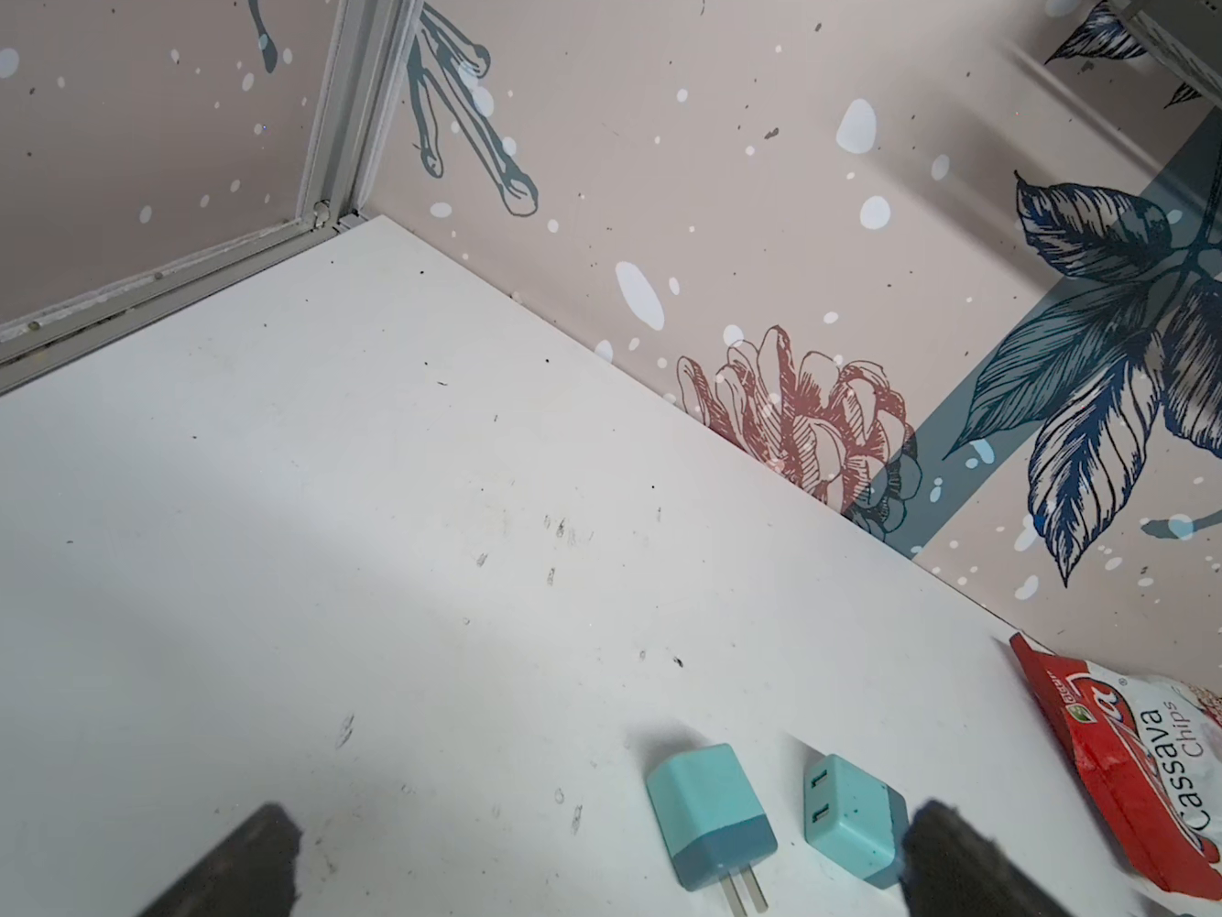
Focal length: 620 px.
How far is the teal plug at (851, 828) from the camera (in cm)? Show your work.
True size ≈ 4.4 cm
Edges: (831, 860), (880, 782)
Apparent size = √((880 − 831)² + (860 − 782)²) = 92 px
Distance from the camera = focal length × true size ÷ apparent size = 620 × 4.4 ÷ 92 = 29.7 cm
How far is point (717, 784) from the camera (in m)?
0.268
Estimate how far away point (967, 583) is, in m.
0.636
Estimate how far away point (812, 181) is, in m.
0.489
